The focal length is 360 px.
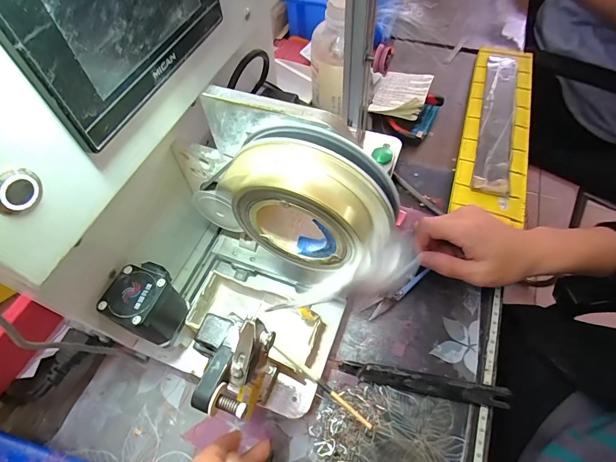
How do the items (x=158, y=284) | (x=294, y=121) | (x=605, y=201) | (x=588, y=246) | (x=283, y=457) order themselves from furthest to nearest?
1. (x=605, y=201)
2. (x=588, y=246)
3. (x=283, y=457)
4. (x=158, y=284)
5. (x=294, y=121)

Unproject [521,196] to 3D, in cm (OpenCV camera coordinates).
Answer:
(24.9, -4.1, 41.8)

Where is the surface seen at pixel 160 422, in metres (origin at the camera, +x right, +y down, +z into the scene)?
(-0.132, 0.172, 0.323)

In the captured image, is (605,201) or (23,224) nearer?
(23,224)

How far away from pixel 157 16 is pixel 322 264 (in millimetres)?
185

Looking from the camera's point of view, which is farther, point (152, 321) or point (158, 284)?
point (152, 321)

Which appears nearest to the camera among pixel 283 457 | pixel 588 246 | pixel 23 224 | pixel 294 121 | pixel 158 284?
pixel 23 224

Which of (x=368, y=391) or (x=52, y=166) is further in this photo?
(x=368, y=391)

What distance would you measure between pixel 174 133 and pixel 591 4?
0.69m

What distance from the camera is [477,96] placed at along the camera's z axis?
514 mm

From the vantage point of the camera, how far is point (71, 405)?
0.33 metres

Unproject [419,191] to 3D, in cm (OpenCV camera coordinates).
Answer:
(13.6, -4.8, 43.8)

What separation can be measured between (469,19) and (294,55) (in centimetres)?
31.9

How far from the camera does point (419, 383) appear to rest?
318 mm

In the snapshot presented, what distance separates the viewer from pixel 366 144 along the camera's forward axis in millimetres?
479

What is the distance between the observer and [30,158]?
0.529ft

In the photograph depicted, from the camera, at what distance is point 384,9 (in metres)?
0.55

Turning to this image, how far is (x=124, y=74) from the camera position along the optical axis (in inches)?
7.31

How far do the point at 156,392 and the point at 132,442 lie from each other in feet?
0.14

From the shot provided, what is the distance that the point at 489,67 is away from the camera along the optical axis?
539 millimetres

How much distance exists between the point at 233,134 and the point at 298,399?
22.4 cm

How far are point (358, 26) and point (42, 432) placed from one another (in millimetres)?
462

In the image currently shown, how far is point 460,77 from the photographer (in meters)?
0.55
